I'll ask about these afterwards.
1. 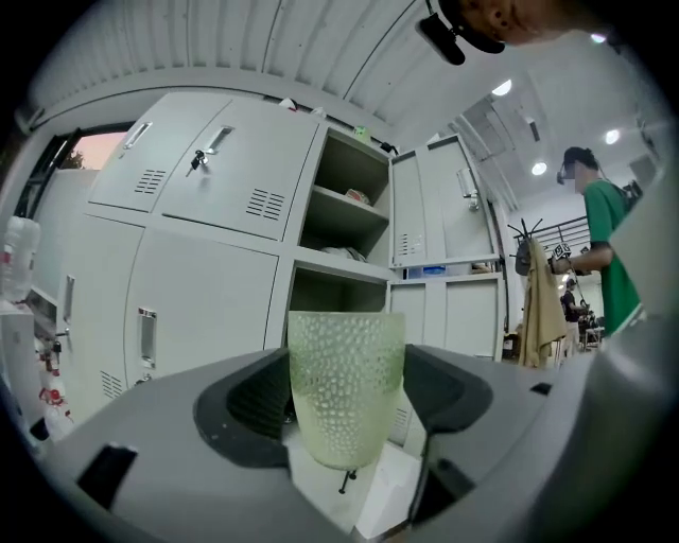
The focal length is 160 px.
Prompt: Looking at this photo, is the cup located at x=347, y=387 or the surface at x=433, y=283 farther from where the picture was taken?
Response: surface at x=433, y=283

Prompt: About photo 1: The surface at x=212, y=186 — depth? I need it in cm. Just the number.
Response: 24.8

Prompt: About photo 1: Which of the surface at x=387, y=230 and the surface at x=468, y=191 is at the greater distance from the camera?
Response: surface at x=387, y=230

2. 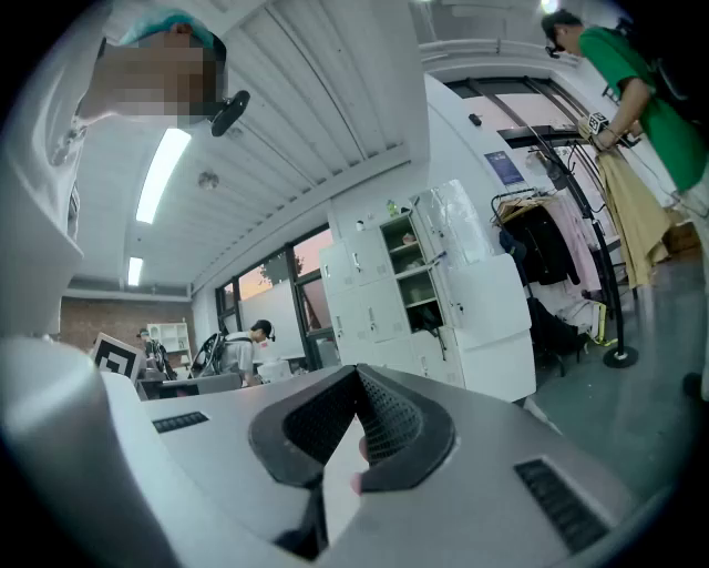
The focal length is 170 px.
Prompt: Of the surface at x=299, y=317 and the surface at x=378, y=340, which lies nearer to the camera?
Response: surface at x=378, y=340

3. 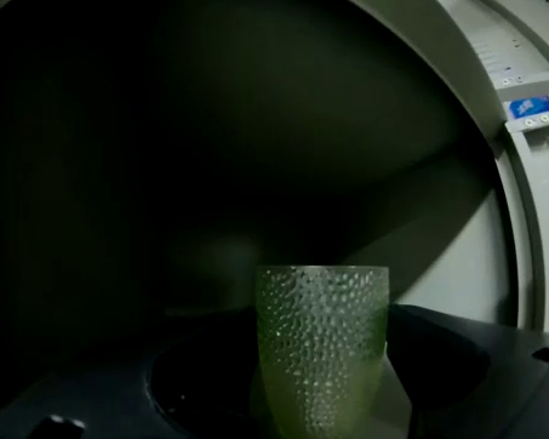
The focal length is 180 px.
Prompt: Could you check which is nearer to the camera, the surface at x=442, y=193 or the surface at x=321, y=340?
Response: surface at x=321, y=340

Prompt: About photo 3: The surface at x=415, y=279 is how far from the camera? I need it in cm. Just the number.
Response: 17.5

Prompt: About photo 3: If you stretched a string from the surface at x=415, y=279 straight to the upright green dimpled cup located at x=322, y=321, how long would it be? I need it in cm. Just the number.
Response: 18.4

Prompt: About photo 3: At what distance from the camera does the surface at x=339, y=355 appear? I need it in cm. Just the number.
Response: 7.0

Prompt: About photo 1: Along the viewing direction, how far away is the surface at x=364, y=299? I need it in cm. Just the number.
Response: 58.1

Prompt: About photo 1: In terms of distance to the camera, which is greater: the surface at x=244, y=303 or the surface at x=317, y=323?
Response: surface at x=244, y=303

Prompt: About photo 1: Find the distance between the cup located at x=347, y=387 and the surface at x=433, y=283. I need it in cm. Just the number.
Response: 31.1

